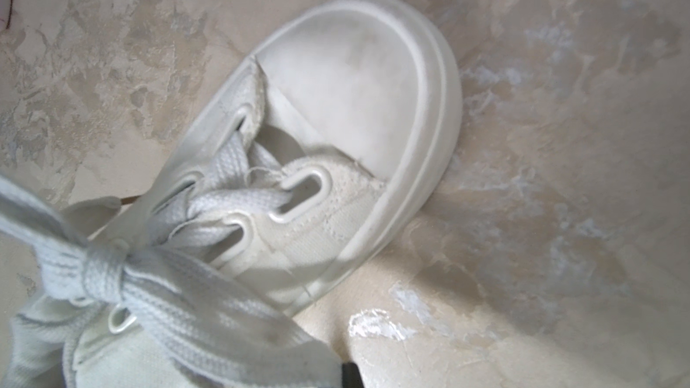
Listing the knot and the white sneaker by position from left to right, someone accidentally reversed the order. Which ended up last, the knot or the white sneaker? The knot.
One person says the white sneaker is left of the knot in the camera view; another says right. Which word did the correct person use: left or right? Right.
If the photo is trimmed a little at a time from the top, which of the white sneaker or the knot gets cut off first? The white sneaker.
